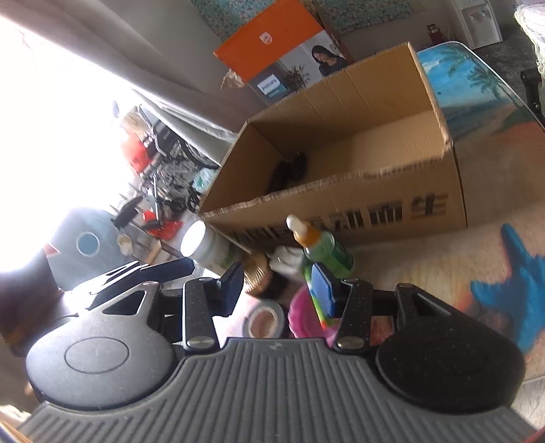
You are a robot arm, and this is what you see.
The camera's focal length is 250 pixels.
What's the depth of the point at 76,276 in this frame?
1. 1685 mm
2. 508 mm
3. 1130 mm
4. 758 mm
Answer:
1. 1685 mm
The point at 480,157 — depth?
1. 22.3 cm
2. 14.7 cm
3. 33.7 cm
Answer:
1. 22.3 cm
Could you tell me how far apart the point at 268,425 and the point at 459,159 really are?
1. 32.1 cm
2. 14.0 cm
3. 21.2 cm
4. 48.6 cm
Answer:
1. 32.1 cm
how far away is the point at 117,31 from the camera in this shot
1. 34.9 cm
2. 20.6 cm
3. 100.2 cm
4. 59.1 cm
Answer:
3. 100.2 cm
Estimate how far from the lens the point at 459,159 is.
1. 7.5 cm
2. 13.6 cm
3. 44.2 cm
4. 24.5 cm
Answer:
4. 24.5 cm
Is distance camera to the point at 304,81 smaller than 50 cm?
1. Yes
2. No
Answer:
2. No
